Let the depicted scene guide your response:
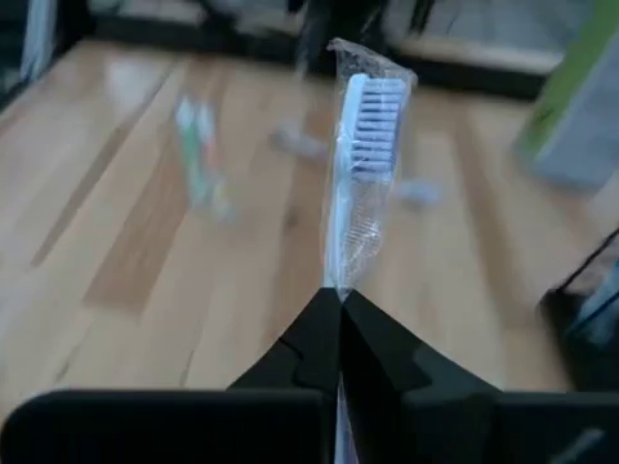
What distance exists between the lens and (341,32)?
1.808 ft

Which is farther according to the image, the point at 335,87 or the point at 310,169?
the point at 335,87

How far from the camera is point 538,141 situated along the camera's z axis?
0.45 meters

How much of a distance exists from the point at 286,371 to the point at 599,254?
32.5 centimetres

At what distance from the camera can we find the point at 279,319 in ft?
1.01

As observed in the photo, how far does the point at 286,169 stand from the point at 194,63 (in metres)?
0.24

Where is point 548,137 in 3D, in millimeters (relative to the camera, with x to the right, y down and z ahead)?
(247, -98, 435)

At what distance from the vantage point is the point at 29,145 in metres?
0.40

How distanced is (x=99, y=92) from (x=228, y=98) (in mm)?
150

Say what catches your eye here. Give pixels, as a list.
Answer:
- clear-wrapped white toothbrush (359, 168)

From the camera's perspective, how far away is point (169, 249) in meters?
0.34

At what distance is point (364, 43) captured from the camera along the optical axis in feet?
1.85

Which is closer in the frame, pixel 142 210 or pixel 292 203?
pixel 142 210

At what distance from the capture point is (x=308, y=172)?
42.7cm

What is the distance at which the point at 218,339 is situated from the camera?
0.951 ft

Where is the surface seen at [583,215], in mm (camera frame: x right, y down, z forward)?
(281, -17, 433)

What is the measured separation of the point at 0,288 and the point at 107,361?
105mm
